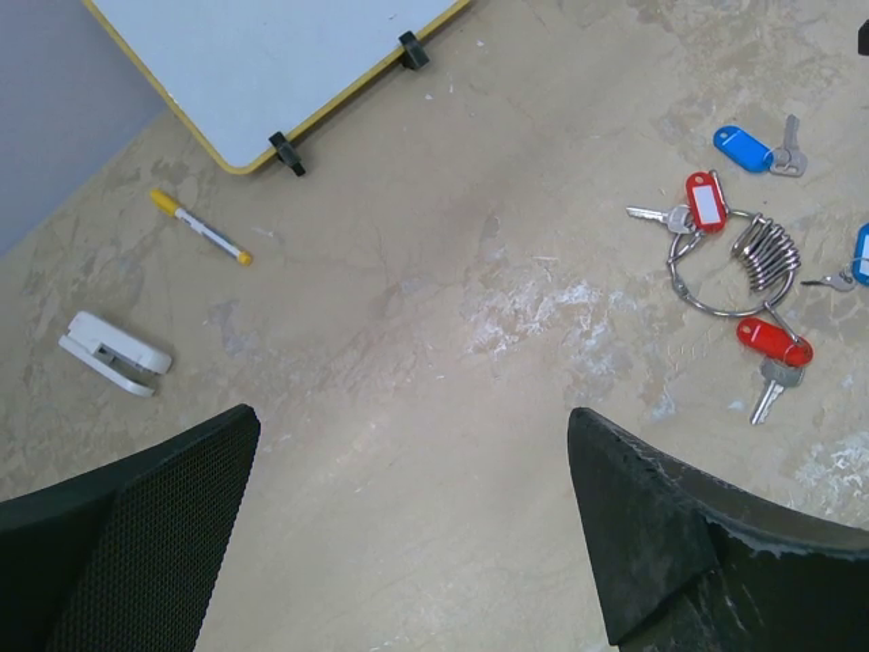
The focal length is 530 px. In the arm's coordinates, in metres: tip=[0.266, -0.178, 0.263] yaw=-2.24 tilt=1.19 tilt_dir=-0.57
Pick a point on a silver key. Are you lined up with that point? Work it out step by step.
Silver key: pixel (782, 376)
Going straight down, the gripper lands at: (510, 482)
Offset right in the picture ≈ 0.187 m
Offset up in the picture ≈ 0.064 m
Picture right, in the arm's axes = (cos(yaw), sin(yaw)) = (cos(-2.24), sin(-2.24)) = (-0.620, -0.784)
Picture up, in the arm's axes = (-sin(yaw), cos(yaw)) = (0.784, -0.620)
Move = offset right × picture right + offset up × picture up = 0.187 × (-0.620, -0.784) + 0.064 × (0.784, -0.620) = (-0.066, -0.186) m
Target = tip + move = (0.266, -0.178) + (-0.066, -0.186) = (0.200, -0.364) m
Length of the move = √((-0.066)² + (-0.186)²) = 0.197 m
Lined up (within 0.02 m)? 0.197 ≥ 0.02, so no
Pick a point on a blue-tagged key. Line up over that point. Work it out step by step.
Blue-tagged key: pixel (737, 143)
Going straight down, the gripper lands at: (510, 482)
Offset right in the picture ≈ 0.188 m
Offset up in the picture ≈ 0.246 m
Picture right, in the arm's axes = (cos(yaw), sin(yaw)) = (cos(-2.24), sin(-2.24)) = (-0.620, -0.784)
Picture up, in the arm's axes = (-sin(yaw), cos(yaw)) = (0.784, -0.620)
Move = offset right × picture right + offset up × picture up = 0.188 × (-0.620, -0.784) + 0.246 × (0.784, -0.620) = (0.076, -0.300) m
Target = tip + move = (0.266, -0.178) + (0.076, -0.300) = (0.342, -0.478) m
Length of the move = √(0.076² + (-0.300)²) = 0.309 m
Lined up to begin with (within 0.02 m)? 0.309 ≥ 0.02, so no
